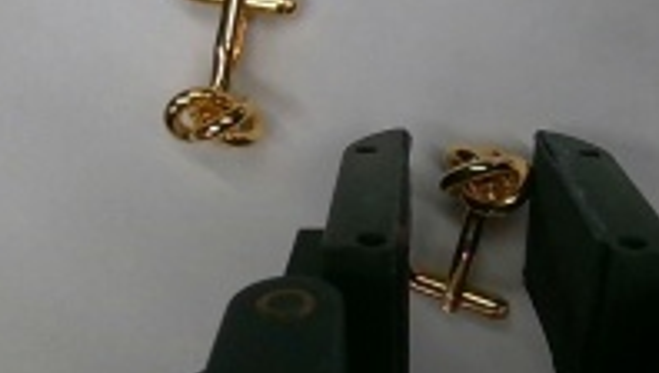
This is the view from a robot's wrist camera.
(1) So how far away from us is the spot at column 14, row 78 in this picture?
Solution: 12.1 cm
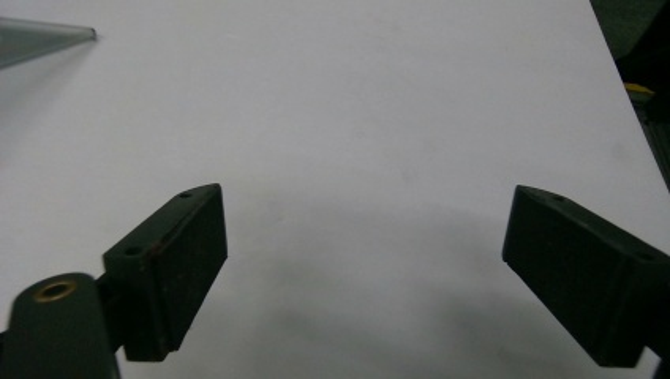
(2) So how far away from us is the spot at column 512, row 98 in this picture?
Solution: 17.3 cm
